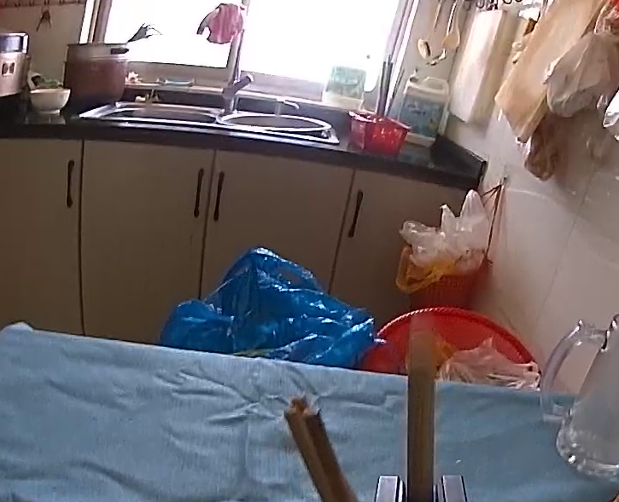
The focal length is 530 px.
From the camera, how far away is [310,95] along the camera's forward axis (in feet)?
6.146

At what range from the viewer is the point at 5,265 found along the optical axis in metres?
1.404

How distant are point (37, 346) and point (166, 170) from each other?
917 millimetres

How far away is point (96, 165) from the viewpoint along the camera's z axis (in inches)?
52.27

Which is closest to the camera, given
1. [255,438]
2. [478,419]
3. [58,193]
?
[255,438]

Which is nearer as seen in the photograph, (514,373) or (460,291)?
(514,373)

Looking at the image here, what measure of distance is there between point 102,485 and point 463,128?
150.1 cm

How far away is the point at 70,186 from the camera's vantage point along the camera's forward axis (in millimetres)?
1339

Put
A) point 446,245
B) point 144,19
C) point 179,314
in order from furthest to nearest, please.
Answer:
point 144,19, point 446,245, point 179,314

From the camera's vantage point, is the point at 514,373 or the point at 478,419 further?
the point at 514,373

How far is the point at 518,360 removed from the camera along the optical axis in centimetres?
87.3

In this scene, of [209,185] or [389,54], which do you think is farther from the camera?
[389,54]

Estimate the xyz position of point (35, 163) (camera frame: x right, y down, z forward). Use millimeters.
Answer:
(-764, -272, 1307)

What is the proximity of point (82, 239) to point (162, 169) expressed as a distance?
30.9 cm

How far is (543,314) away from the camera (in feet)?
3.109

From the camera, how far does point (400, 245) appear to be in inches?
56.88

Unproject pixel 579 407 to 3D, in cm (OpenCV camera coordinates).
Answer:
(25.9, 14.7, 44.2)

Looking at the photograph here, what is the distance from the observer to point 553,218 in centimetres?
97.3

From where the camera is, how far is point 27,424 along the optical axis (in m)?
0.382

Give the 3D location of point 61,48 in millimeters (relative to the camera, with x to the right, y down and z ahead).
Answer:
(-930, -772, 1682)

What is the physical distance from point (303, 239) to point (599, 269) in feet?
2.661

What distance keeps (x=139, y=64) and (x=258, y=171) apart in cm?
85.7

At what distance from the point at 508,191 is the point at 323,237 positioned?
0.503 meters
